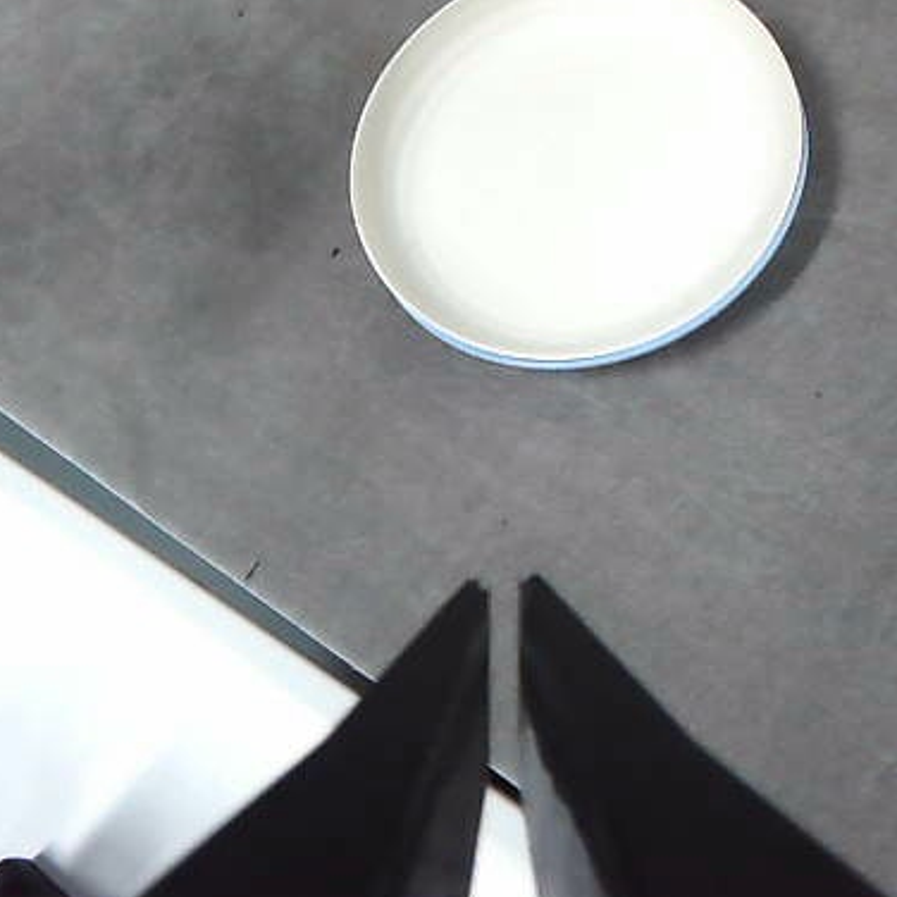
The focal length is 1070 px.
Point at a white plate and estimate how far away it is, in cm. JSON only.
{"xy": [583, 144], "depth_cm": 49.9}
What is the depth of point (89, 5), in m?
0.643
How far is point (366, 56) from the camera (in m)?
0.570
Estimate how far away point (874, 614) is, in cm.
39.0
